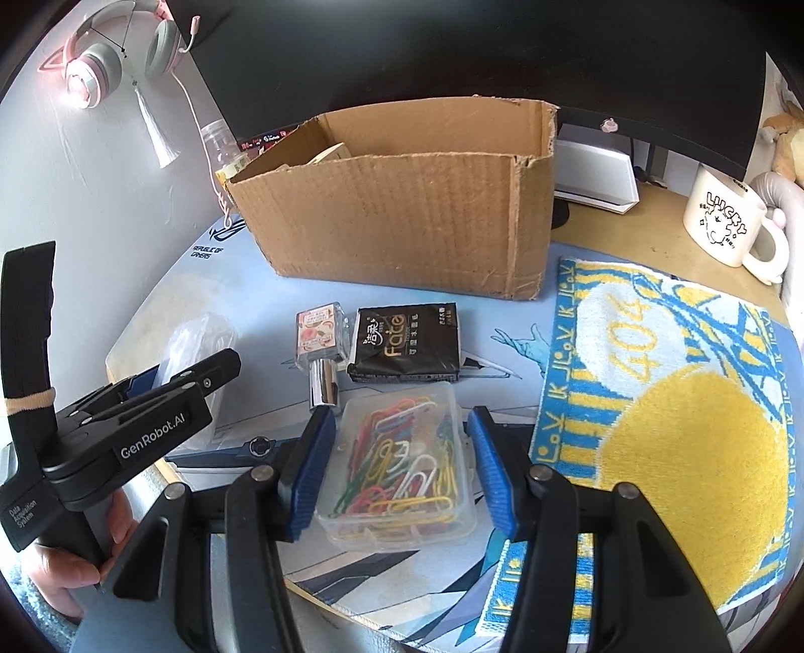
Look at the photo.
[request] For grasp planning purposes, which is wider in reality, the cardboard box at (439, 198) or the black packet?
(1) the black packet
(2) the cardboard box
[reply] 2
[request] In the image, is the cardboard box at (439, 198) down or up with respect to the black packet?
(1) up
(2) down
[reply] 1
